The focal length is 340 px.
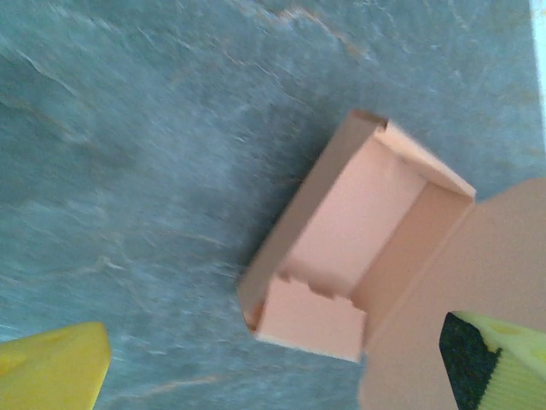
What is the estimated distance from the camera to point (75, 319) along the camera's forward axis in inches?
7.15

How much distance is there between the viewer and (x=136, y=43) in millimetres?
162

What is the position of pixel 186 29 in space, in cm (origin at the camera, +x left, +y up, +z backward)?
(4.3, 9.2, -17.4)

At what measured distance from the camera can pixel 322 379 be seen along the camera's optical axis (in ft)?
1.145

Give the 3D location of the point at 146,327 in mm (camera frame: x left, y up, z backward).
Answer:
(77, -76, -209)

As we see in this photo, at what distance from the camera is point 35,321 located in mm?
170

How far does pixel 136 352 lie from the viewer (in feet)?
0.688

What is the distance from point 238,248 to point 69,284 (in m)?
0.103

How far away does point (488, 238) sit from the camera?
8.70 inches

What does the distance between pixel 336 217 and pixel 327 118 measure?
7.4 cm

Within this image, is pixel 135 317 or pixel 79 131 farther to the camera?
pixel 135 317

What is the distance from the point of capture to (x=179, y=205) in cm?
19.9

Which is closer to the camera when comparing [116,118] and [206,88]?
[116,118]

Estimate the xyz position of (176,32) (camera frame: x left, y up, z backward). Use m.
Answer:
(0.048, 0.089, -0.171)

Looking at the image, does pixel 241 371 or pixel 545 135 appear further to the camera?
pixel 545 135

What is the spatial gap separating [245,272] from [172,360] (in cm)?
7.7

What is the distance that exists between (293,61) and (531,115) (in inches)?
17.99

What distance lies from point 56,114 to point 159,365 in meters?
0.166

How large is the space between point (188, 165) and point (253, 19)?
0.304 feet

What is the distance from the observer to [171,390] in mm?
235

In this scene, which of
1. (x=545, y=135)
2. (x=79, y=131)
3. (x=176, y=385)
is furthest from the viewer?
(x=545, y=135)

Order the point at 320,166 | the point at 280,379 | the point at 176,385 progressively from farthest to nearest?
the point at 280,379 > the point at 176,385 > the point at 320,166

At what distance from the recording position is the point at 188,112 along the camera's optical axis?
0.187 metres
